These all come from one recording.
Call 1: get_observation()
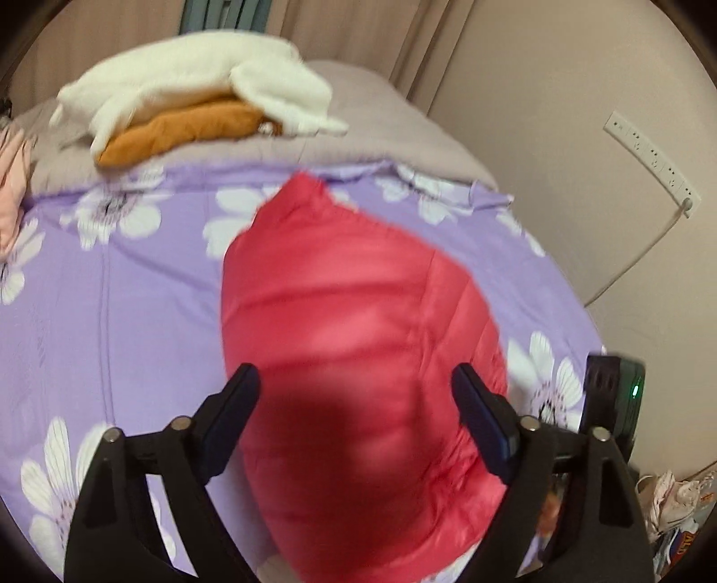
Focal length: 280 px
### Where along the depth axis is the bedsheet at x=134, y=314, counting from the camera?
approx. 22.6 cm

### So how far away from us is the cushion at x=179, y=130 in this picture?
approx. 31.1 cm

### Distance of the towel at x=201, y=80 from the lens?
approx. 29.5 cm

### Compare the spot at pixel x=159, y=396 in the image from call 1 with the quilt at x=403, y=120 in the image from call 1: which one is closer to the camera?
the spot at pixel x=159, y=396 in the image from call 1

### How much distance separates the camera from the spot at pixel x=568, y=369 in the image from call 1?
approx. 33.9 cm

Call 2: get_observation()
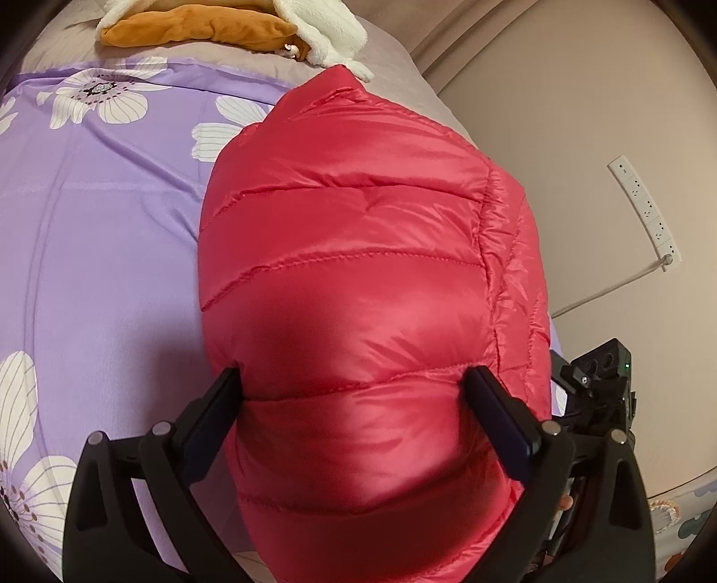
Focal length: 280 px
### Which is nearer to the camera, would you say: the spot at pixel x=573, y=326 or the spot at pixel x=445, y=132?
the spot at pixel x=445, y=132

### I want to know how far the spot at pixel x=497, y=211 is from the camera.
approx. 12.6 cm

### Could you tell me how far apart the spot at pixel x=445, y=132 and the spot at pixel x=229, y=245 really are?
approx. 12.2 cm

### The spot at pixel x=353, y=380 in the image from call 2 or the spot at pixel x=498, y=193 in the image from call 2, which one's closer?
the spot at pixel x=353, y=380 in the image from call 2

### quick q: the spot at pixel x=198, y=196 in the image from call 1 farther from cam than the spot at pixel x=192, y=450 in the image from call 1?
yes

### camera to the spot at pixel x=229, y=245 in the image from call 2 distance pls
approx. 11.2 cm

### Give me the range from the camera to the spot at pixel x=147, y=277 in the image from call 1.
approx. 25.6 cm

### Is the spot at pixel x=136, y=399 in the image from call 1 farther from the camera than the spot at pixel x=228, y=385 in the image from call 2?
yes

